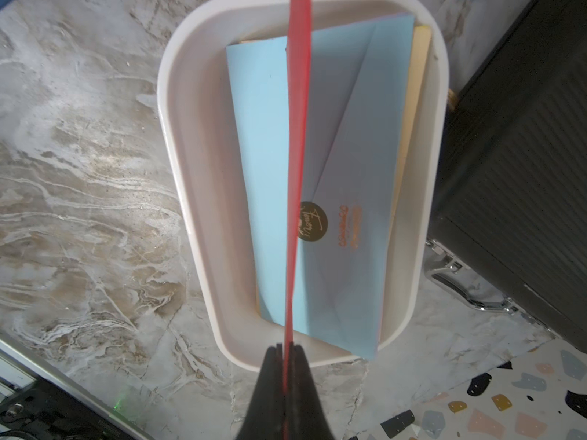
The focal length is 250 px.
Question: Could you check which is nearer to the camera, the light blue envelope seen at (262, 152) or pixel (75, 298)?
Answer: light blue envelope seen at (262, 152)

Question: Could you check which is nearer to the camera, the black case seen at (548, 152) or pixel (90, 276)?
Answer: black case seen at (548, 152)

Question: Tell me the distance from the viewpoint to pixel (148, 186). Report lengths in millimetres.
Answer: 202

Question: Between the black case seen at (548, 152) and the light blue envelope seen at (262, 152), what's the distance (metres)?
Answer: 0.196

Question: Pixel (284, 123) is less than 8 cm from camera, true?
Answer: No.

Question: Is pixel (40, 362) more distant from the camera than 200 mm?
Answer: Yes.

